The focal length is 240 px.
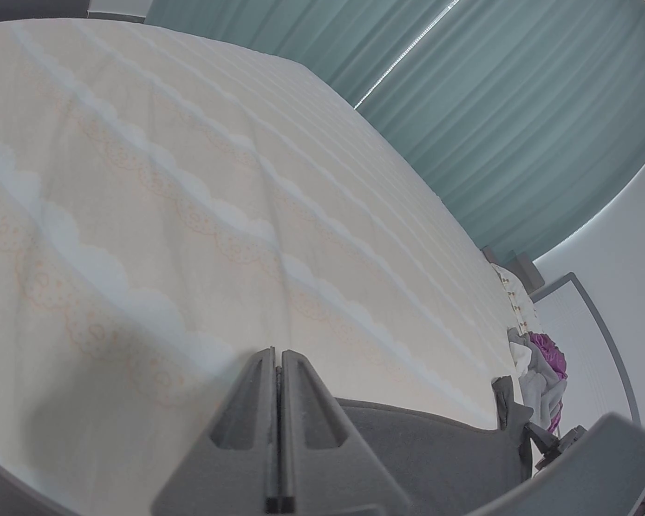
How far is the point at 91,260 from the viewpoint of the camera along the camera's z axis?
0.068m

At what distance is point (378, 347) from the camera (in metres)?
0.170

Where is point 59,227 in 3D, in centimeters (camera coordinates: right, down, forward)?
(-10.6, -1.0, 6.1)

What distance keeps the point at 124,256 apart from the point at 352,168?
0.336m

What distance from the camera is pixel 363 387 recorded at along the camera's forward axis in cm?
14.0

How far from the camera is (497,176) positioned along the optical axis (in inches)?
52.82

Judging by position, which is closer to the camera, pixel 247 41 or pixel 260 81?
pixel 260 81

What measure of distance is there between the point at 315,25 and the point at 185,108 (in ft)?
4.829

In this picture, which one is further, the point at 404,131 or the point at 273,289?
the point at 404,131

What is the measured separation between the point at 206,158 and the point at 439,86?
4.917ft

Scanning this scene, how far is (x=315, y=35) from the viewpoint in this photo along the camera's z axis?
1.046 m

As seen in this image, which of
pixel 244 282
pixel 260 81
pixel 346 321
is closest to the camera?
pixel 244 282

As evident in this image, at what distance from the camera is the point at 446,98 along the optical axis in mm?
1134

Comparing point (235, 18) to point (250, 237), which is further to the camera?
point (235, 18)

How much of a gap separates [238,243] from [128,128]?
10.7cm

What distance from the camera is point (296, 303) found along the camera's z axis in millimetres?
137

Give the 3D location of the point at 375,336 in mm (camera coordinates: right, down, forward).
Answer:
(40, 58, 174)

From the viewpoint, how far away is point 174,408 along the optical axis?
2.69 inches

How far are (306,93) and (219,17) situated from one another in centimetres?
140.2

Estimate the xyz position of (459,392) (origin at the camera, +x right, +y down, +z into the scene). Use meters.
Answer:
(0.151, 0.145, 0.231)

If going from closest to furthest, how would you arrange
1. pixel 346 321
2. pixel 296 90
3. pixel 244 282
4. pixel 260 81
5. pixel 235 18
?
pixel 244 282 < pixel 346 321 < pixel 260 81 < pixel 296 90 < pixel 235 18

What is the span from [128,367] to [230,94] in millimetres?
285

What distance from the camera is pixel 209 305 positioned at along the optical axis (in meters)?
0.099
